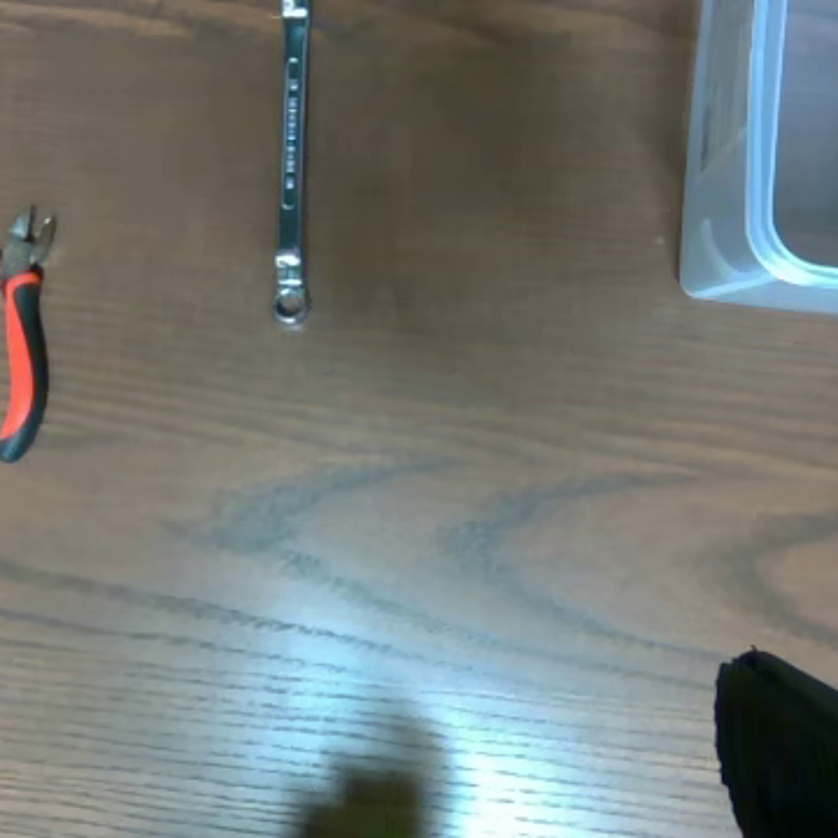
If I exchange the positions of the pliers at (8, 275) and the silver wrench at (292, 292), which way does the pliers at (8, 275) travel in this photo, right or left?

Right.

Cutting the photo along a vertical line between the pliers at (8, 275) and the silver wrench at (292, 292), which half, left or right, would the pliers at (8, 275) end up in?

Left.

